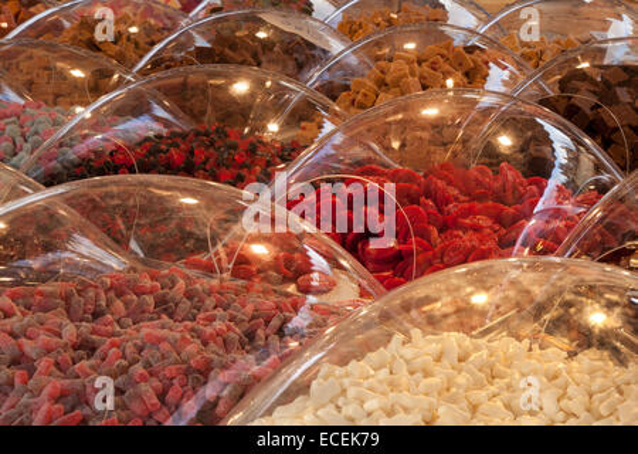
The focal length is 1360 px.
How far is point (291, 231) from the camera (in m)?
1.38
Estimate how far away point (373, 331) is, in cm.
120.7
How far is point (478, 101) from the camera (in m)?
1.69
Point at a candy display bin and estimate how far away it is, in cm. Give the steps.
Pixel: (448, 183)
Opposite edges: (275, 192), (616, 169)
Size in pixels = sqrt((616 - 275)^2 + (192 - 169)^2) = 342 px
Real size ≈ 40.0 cm
Depth = focal length * real size / size in pixels = 1360 * 40.0 / 342 = 159.1 cm
